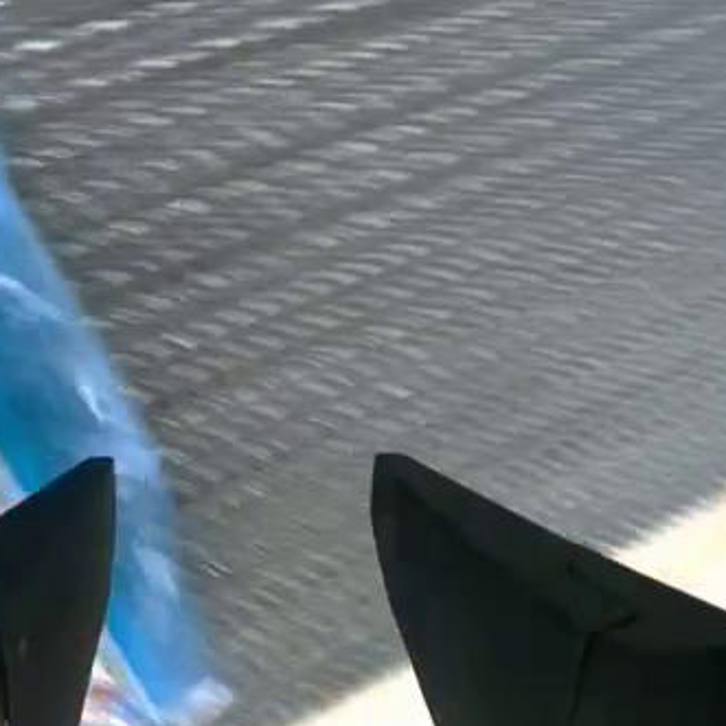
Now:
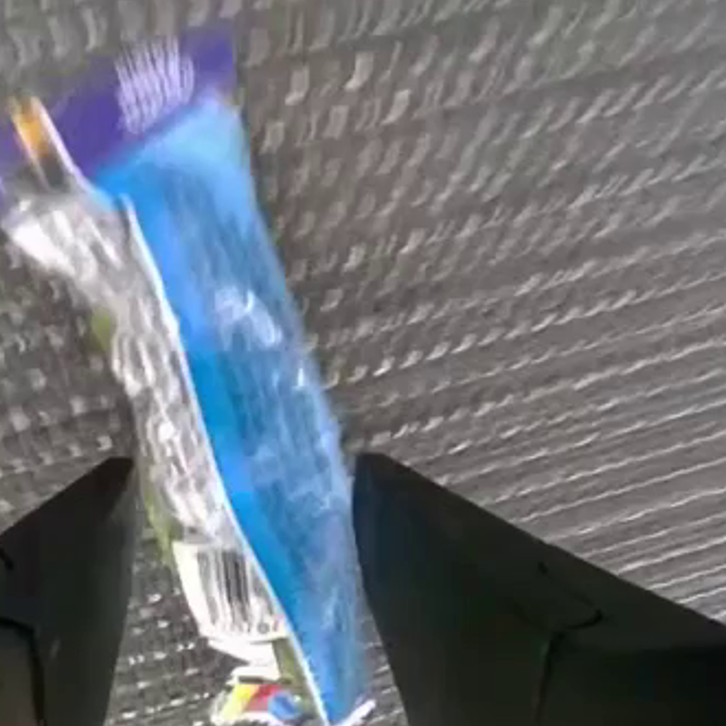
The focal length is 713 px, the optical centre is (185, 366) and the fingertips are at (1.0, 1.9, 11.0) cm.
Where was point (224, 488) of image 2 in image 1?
[14, 487]
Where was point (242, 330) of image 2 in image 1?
[10, 318]
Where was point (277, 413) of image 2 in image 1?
[62, 401]
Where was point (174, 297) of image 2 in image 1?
out of view
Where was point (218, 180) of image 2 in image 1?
out of view
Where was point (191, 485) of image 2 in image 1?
out of view
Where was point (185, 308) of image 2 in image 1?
out of view
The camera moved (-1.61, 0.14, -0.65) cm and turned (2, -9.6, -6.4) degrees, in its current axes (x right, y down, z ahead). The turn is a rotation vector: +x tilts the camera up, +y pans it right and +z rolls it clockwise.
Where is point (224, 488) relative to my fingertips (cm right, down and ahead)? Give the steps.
Same point in image 1: (14, 487)
Lens distortion: small
With the camera's turn undone = (14, 487) rotated by (-2, 9.6, 6.4) degrees = (122, 496)
Parallax in x = 122 - 224 = -102 px
Pixels from centre = 122 - 185 = -63 px
Depth = (focal length · move right - pixels from centre · move ahead) / parallax = (713 · (-1.61) - (-63) · (-0.65)) / (-102) = (-1147.93 - 40.95) / (-102) = -1188.88 / (-102) = 11.7 cm
Right of the camera = (x - centre x) · depth / focal length = (224 - 185) · 11.7 / 713 = 0.6 cm
Down from the camera = (y - centre y) · depth / focal length = (488 - 366) · 11.7 / 713 = 2.0 cm
From the fingertips = (right, down, depth) - fingertips = (0.6, 2.0, 11.7) - (1.0, 1.9, 11.0) = (-0.4, 0.1, 0.7) cm
Would closing now pinch that exact spot? maybe
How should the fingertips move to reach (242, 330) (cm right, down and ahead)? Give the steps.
Same point in image 1: (10, 318)
Lens distortion: small
With the camera's turn undone = (10, 318) rotated by (-2, 9.6, 6.4) degrees = (138, 332)
Parallax in x = 138 - 242 = -104 px
Pixels from centre = 138 - 185 = -47 px
Depth = (focal length · move right - pixels from centre · move ahead) / parallax = (713 · (-1.61) - (-47) · (-0.65)) / (-104) = (-1147.93 - 30.55) / (-104) = -1178.48 / (-104) = 11.3 cm
Right of the camera = (x - centre x) · depth / focal length = (242 - 185) · 11.3 / 713 = 0.9 cm
Down from the camera = (y - centre y) · depth / focal length = (330 - 366) · 11.3 / 713 = -0.6 cm
From the fingertips = (right, down, depth) - fingertips = (0.9, -0.6, 11.3) - (1.0, 1.9, 11.0) = (-0.1, -2.5, 0.3) cm
Would closing now pinch that exact spot? no
